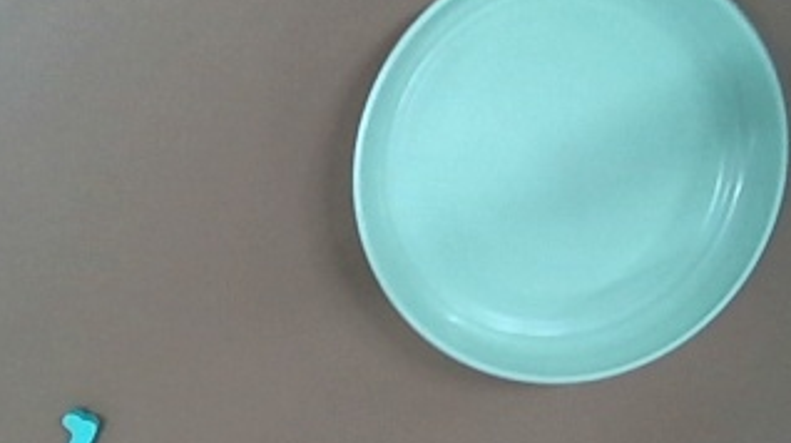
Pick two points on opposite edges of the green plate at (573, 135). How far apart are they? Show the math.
Actual span ≈ 19.6 cm
Opposite edges: (356, 163), (784, 163)
Apparent span = 784 - 356 = 428 px
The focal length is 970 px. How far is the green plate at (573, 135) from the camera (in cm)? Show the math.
Distance from the camera = focal length · actual span / apparent span = 970 · 19.6 / 428 = 44.4 cm
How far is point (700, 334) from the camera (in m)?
0.48
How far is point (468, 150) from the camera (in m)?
0.44
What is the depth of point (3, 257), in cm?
44.3
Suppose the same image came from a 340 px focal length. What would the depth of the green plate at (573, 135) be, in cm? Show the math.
Distance from the camera = focal length · actual span / apparent span = 340 · 19.6 / 428 = 15.6 cm
